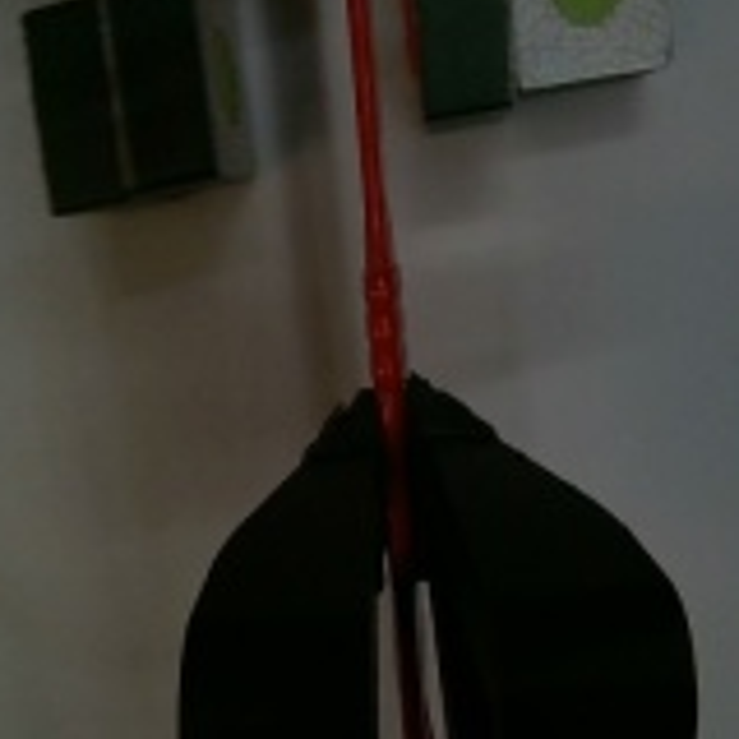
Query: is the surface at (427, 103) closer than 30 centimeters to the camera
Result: yes
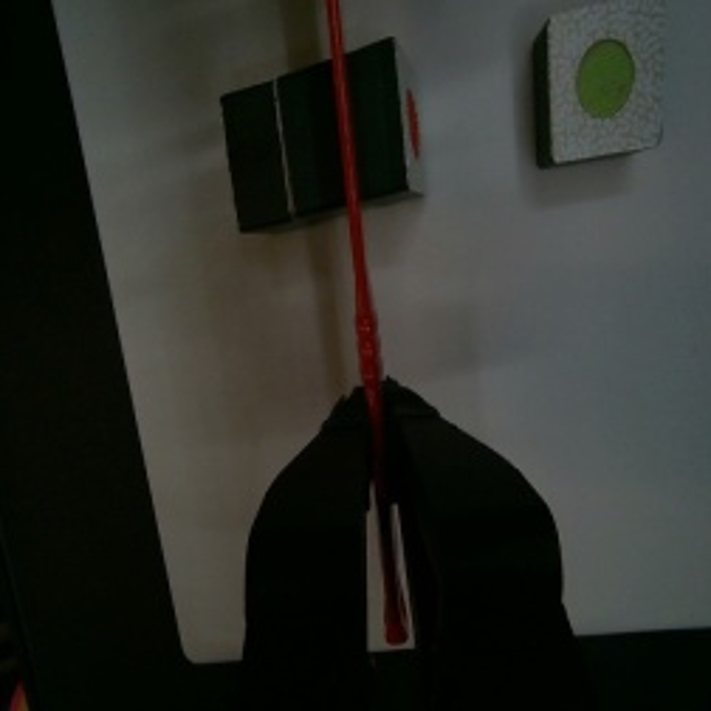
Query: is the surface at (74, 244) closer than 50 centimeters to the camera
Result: yes
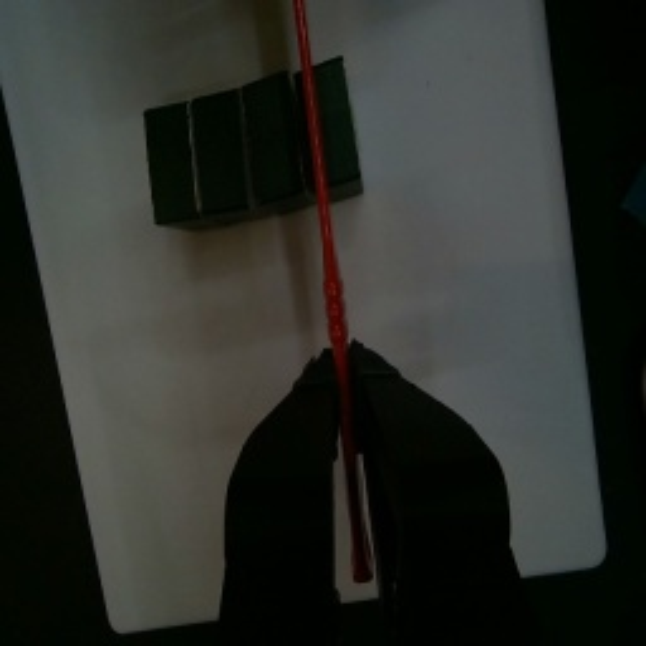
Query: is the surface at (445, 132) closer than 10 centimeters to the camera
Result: no
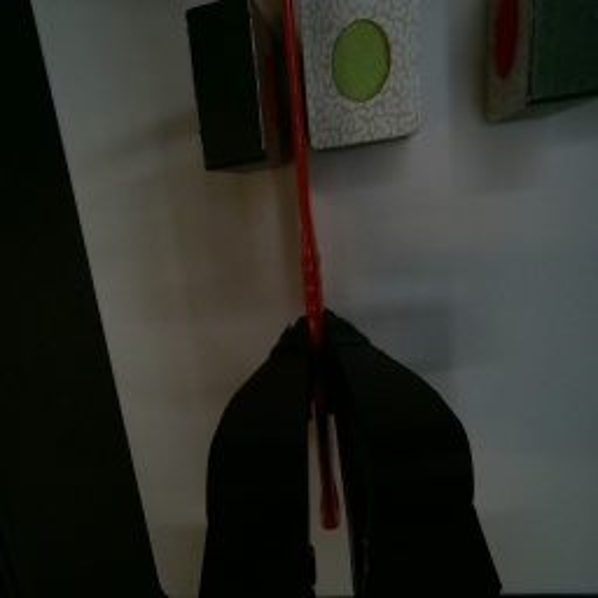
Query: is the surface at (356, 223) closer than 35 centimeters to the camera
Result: yes
